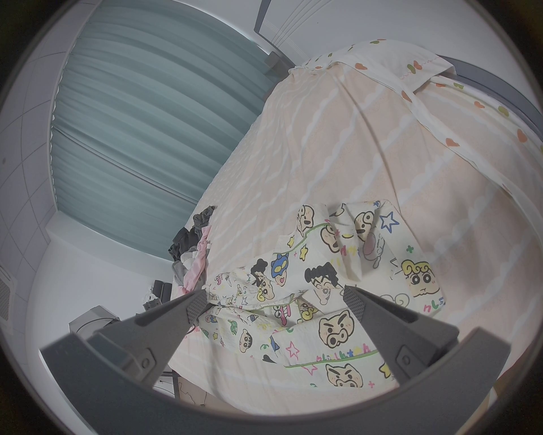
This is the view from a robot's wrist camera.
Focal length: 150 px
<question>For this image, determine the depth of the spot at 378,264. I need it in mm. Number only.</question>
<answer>148</answer>
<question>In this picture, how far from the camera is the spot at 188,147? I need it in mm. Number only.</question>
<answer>1260</answer>
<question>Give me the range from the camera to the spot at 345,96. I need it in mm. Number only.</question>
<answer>193</answer>
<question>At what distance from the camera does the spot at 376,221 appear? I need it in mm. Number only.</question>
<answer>164</answer>
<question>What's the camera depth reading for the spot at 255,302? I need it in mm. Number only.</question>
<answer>249</answer>
